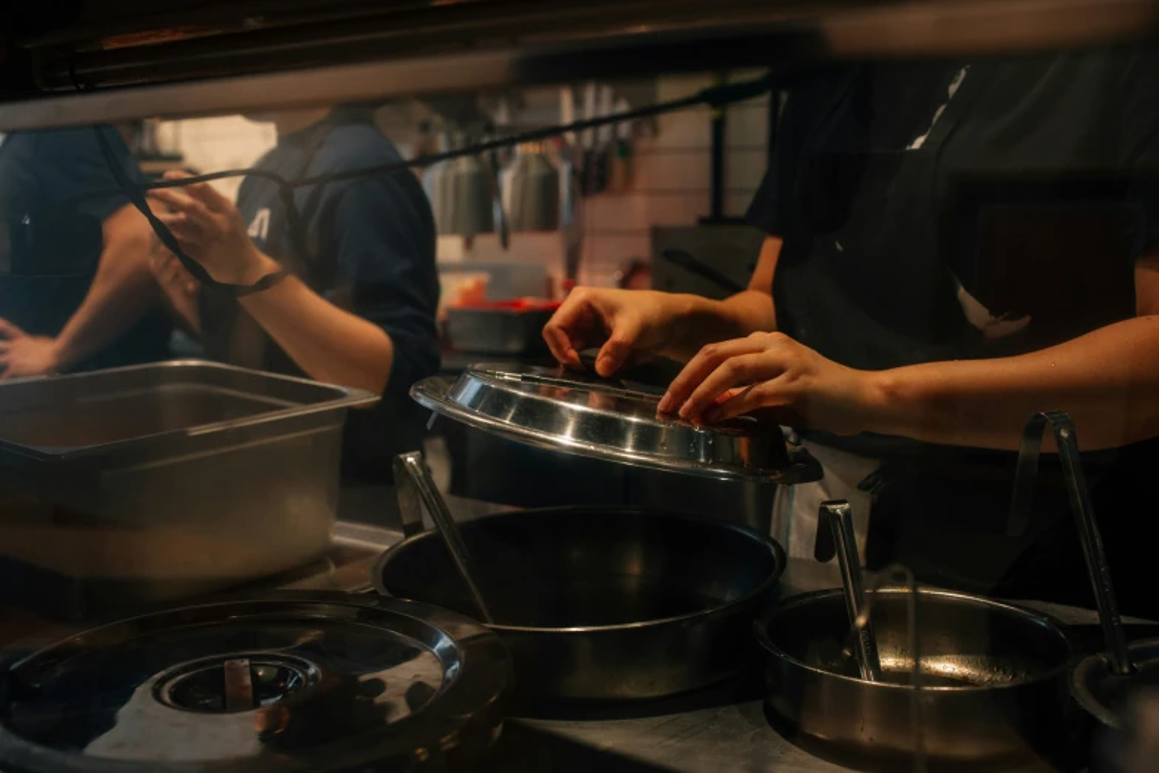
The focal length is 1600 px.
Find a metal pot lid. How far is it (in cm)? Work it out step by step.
Location: (609, 424)
Endpoints: (419, 382), (819, 468)
Size in pixels = √((819 − 419)² + (468 − 382)²) = 409 px
Physical size ≈ 26.8 cm
Distance = focal length × physical size ÷ size in pixels = 1600 × 26.8 ÷ 409 = 104.8 cm
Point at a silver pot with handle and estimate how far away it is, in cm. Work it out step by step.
Location: (598, 596)
Endpoints: (376, 566), (755, 616)
Size in pixels = √((755 − 376)² + (616 − 566)²) = 382 px
Physical size ≈ 28.4 cm
Distance = focal length × physical size ÷ size in pixels = 1600 × 28.4 ÷ 382 = 119.0 cm
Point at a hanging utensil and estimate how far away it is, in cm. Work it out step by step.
Location: (853, 587)
Endpoints: (835, 501), (872, 680)
Size in pixels = √((872 − 835)² + (680 − 501)²) = 183 px
Physical size ≈ 11.5 cm
Distance = focal length × physical size ÷ size in pixels = 1600 × 11.5 ÷ 183 = 100.5 cm
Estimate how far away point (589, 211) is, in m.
1.382
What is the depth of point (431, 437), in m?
1.420
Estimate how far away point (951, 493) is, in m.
1.258
